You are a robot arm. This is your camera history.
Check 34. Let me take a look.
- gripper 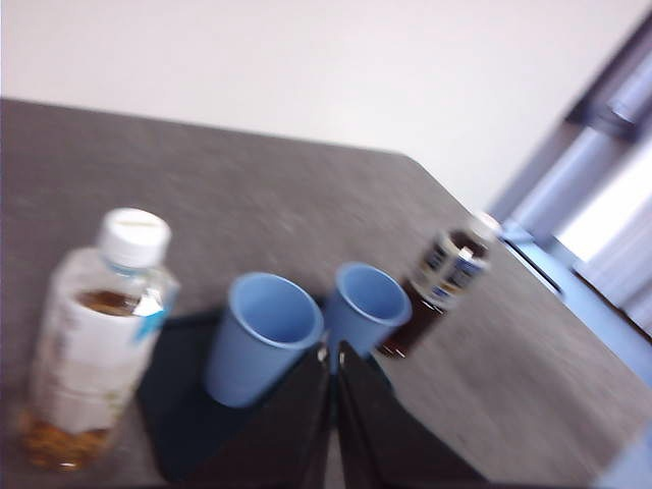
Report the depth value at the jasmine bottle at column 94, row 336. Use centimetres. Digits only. 25.5
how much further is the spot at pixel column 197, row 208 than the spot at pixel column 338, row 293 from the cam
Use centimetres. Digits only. 18.0
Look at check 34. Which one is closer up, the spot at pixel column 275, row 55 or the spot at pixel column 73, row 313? spot at pixel column 73, row 313
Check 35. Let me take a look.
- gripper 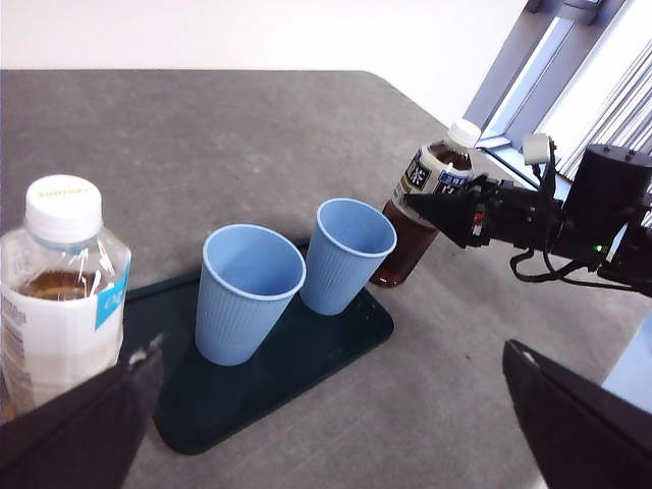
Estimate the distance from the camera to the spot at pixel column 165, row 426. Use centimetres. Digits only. 35.6
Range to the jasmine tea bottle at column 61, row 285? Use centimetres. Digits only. 22.0
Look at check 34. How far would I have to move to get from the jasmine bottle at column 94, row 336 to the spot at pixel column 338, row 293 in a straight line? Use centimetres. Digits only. 24.8
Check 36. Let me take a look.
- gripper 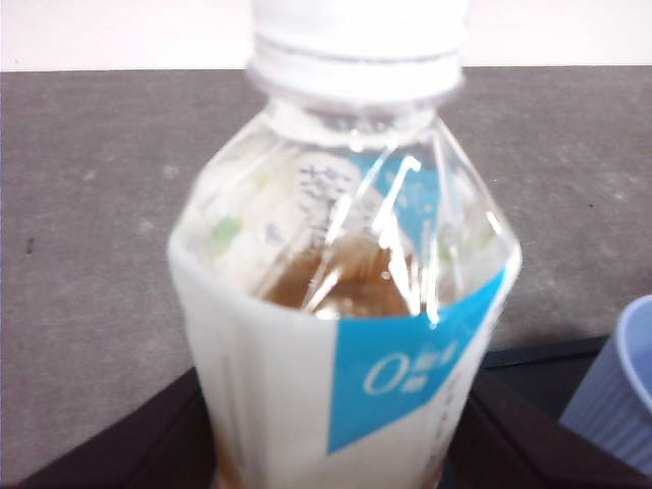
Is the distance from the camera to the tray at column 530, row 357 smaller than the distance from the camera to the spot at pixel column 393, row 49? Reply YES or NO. NO
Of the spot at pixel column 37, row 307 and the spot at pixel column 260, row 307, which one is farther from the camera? spot at pixel column 37, row 307
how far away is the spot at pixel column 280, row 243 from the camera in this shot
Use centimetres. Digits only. 19.0
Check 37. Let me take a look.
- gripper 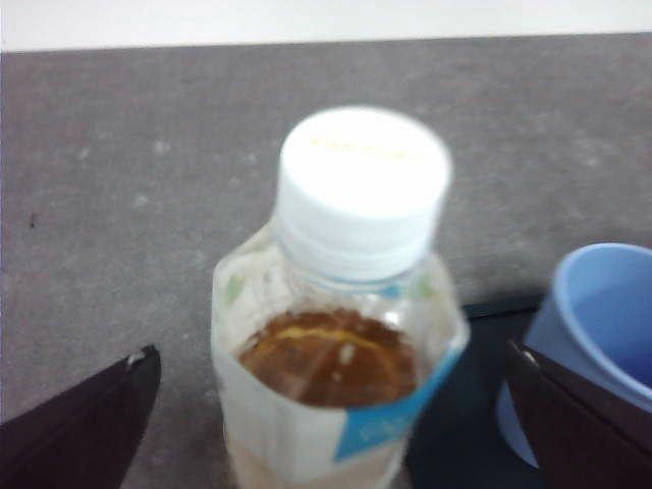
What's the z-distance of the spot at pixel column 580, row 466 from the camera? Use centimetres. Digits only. 8.9
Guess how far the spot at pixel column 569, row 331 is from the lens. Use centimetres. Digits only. 18.7
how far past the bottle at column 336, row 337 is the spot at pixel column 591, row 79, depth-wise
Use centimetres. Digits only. 46.9
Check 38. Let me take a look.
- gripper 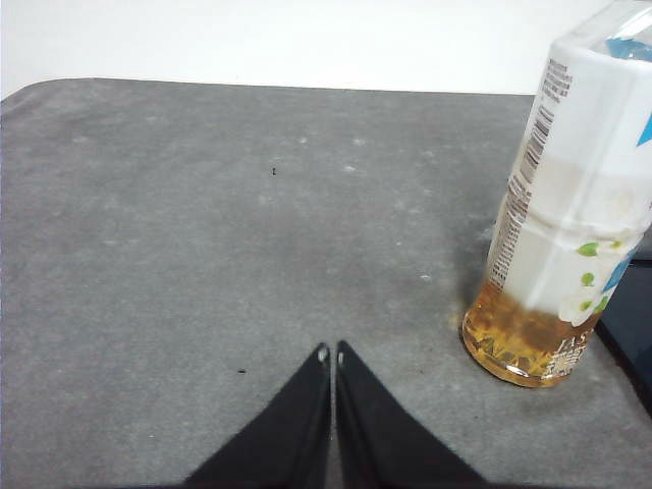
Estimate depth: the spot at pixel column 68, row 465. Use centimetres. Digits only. 21.0
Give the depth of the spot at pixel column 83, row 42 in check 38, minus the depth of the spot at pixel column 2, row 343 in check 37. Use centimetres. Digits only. 37.4
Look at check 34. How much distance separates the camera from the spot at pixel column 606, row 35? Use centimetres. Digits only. 127.9
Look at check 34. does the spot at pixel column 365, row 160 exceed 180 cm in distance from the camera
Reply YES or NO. NO
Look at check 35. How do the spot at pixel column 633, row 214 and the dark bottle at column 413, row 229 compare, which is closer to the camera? spot at pixel column 633, row 214
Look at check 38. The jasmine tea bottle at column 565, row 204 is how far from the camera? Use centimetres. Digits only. 19.8
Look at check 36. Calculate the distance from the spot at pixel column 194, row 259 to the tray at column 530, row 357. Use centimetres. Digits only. 21.9
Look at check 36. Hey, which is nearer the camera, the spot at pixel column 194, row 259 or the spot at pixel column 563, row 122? spot at pixel column 194, row 259
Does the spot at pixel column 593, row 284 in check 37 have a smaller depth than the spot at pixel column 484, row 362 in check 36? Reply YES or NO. YES
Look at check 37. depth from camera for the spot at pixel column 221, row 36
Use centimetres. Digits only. 57.7
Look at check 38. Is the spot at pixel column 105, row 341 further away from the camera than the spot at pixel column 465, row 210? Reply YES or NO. NO
